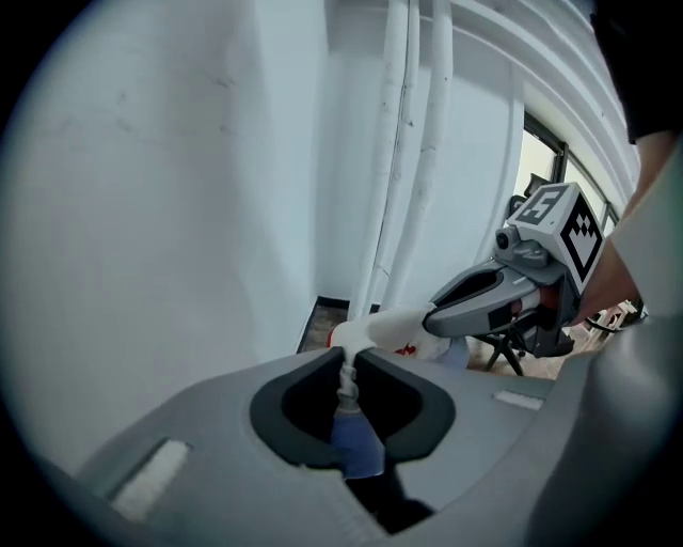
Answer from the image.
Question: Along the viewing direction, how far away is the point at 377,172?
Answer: 53.8 centimetres

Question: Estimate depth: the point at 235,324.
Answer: 29.2 centimetres

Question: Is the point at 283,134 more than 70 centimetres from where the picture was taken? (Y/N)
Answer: N

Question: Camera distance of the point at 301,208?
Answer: 61.2 centimetres

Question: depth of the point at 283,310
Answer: 56.1 centimetres

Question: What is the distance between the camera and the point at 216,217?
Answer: 21.4 centimetres

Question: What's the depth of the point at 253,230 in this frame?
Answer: 32.6 centimetres

